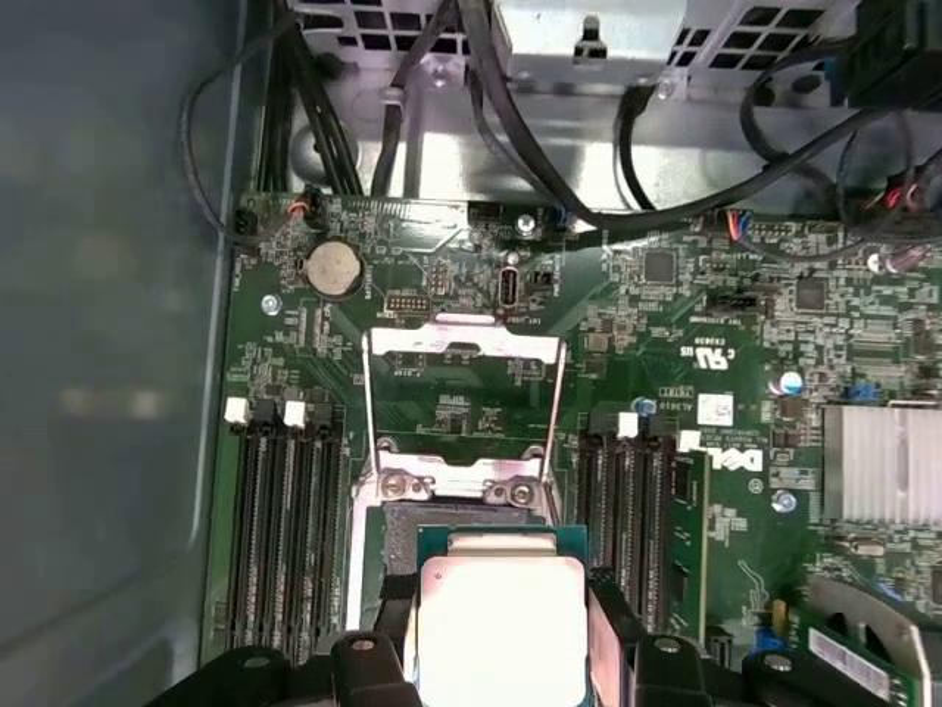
<question>Which way, rightward or leftward in the camera's view, must the coin battery at [334, 268] be slid to knock into the cpu?</question>
<answer>Rightward.</answer>
<question>Is the claim 'the cpu is nearer the camera than the coin battery at [334, 268]' false?</question>
<answer>No.</answer>
<question>If a horizontal line sweeps down the photo from its top edge, which would it touch first, the cpu or the coin battery at [334, 268]?</question>
<answer>The coin battery.</answer>
<question>Turn the image a quarter turn anticlockwise: which of the coin battery at [334, 268] or the cpu is then nearer the left-hand edge?</question>
<answer>The coin battery.</answer>
<question>From the camera's view, which side of the coin battery at [334, 268] should I push, right or left, to slide it away from the cpu?</question>
<answer>Right.</answer>
<question>If I tell someone to run a cable straight from the camera to one object, which needs more cable, the cpu or the coin battery at [334, 268]?</question>
<answer>The coin battery.</answer>
